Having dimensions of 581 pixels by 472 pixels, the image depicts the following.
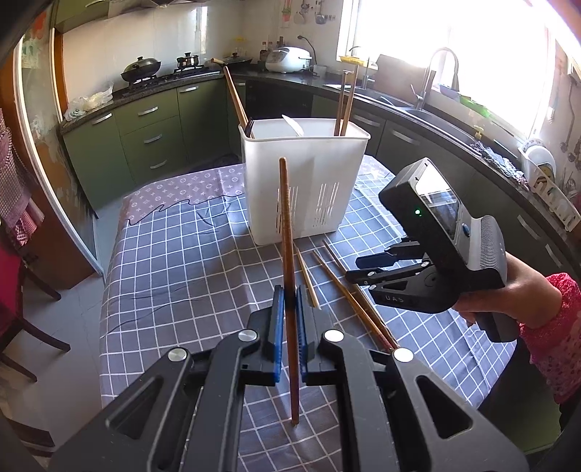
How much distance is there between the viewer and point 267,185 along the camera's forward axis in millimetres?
239

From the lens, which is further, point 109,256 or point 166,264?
point 109,256

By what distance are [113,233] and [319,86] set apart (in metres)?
1.585

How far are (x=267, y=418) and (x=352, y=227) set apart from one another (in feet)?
0.985

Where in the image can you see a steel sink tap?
[428, 83]

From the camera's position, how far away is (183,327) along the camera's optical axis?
0.738 feet

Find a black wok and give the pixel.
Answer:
(141, 69)

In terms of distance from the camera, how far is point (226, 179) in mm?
422

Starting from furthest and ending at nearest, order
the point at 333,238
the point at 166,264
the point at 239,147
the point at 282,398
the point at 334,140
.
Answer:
the point at 239,147 > the point at 333,238 > the point at 166,264 > the point at 334,140 > the point at 282,398

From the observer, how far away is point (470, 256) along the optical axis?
0.426ft

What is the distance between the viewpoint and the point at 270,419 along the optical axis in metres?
0.166

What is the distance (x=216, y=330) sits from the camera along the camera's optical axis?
22.9 centimetres

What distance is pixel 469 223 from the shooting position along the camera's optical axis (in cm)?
15.4

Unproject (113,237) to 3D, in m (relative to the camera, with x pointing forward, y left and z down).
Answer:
(1.190, 1.200, -0.003)

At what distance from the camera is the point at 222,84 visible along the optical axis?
1.374 metres

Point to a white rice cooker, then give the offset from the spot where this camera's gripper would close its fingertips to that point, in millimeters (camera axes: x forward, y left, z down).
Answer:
(288,59), offset (1055, 2, -1273)

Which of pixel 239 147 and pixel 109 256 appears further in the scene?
pixel 239 147

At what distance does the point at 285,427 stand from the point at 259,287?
0.170 m

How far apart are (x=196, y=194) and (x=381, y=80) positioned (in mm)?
1338

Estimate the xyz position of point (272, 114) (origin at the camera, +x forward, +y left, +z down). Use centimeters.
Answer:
(123.2, 9.8, -76.1)
